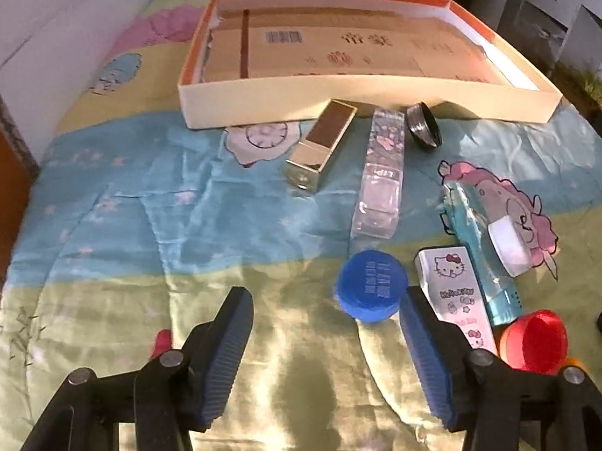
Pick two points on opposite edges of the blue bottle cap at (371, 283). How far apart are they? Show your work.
Actual size ~ 2.9 cm
Edges: (357, 319), (384, 252)
Size in pixels = sqrt((384 - 357)**2 + (319 - 252)**2) = 72 px
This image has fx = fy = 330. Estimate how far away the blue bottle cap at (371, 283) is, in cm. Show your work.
Depth = focal length * actual size / size in pixels = 330 * 2.9 / 72 = 13.3 cm
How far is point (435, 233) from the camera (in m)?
0.161
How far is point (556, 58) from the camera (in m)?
1.046
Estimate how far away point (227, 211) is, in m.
0.158
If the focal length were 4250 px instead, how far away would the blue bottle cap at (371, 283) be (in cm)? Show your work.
Depth = focal length * actual size / size in pixels = 4250 * 2.9 / 72 = 171.2 cm
